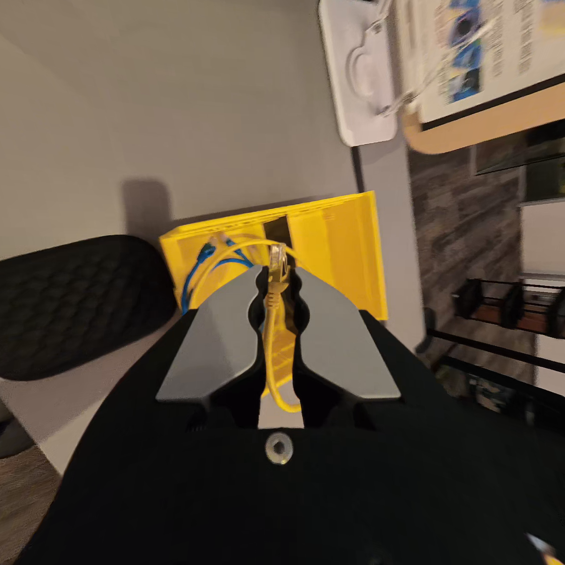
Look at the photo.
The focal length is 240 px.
From this vantage point, how far off is the surface at x=263, y=423 in mm? Leave out the unit. Answer: 424
From this vantage point, how far off is the surface at x=290, y=170 in mm? Leave out the unit. Answer: 392
From this vantage point, how far off is the surface at x=310, y=104 in mm? Leave out the unit. Answer: 397
From this vantage point, how far off is the surface at x=247, y=345 in mm? Leave out the unit. Answer: 79
From this vantage point, how far off is the surface at x=403, y=35 in mm? Leave out the unit. Answer: 297
From this vantage point, how far off is the surface at x=49, y=76 in mm? Leave out the unit. Answer: 237
what is distance of the surface at x=311, y=470 to the camera
(in mm) Leave out the unit. Answer: 47
Measure how far the surface at x=247, y=345 and the surface at x=403, y=35 are from each other. (in mm) Leave out the unit. Answer: 428
